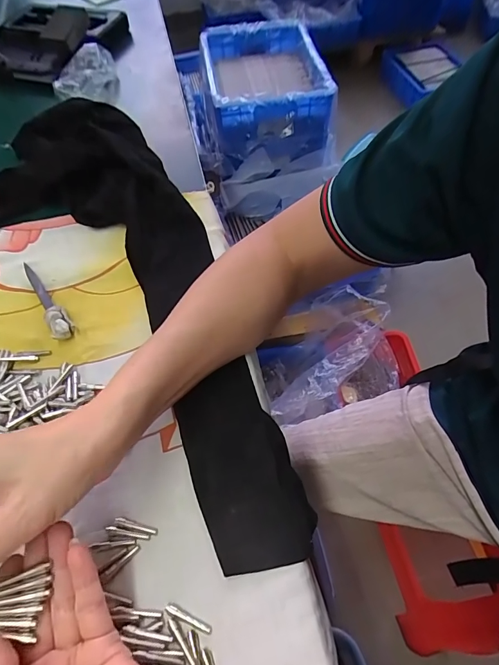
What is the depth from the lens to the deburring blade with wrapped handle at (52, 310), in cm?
36.1
